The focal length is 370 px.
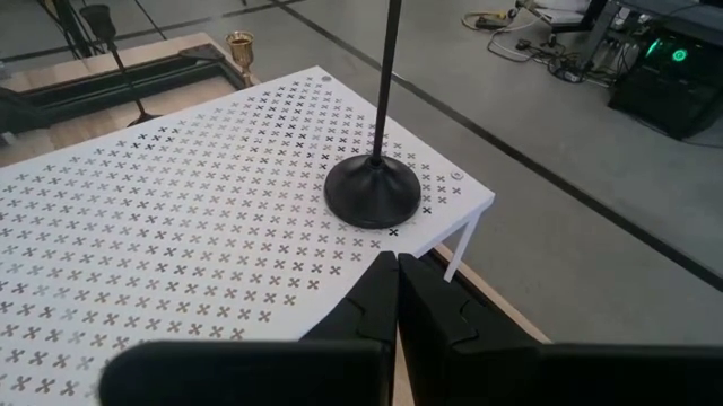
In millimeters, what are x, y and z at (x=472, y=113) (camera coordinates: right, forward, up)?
(647, 2157, 541)

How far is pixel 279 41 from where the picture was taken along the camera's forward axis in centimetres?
266.9

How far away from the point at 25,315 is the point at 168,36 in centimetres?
301.1

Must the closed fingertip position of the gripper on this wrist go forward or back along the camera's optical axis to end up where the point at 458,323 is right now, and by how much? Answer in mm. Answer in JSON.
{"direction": "back", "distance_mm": 45}

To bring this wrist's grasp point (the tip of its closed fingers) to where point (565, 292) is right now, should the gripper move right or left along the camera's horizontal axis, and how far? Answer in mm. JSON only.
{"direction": "right", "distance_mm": 740}

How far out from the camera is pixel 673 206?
1.705 metres

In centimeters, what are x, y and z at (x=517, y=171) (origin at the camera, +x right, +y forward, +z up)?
(76.8, 181.4, 16.5)

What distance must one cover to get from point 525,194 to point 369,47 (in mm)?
1615

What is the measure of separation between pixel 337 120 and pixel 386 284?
0.261 m

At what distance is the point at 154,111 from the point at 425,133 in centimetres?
158.3

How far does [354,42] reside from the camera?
2722 mm

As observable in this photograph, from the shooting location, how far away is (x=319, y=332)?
60mm

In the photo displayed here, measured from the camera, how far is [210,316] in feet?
0.646

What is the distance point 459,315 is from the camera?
6.7 centimetres

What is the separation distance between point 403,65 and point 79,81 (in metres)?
2.192

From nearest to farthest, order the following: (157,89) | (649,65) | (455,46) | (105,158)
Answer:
(105,158) → (157,89) → (649,65) → (455,46)

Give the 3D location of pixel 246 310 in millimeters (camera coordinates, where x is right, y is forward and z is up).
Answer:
(-63, 201, -58)

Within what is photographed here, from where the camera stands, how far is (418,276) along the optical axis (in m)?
0.087

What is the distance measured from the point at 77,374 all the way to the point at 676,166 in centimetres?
251.8

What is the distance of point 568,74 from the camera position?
2562 mm

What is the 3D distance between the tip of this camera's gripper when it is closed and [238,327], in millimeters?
123

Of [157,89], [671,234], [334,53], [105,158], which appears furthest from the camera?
[334,53]

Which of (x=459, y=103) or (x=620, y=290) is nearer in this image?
(x=620, y=290)

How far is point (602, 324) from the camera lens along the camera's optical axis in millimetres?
1276

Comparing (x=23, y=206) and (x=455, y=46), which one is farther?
(x=455, y=46)

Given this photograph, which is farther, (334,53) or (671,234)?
(334,53)

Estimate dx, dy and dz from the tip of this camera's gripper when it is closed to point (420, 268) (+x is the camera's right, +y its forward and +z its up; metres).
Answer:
(0.004, -0.017, 0.003)
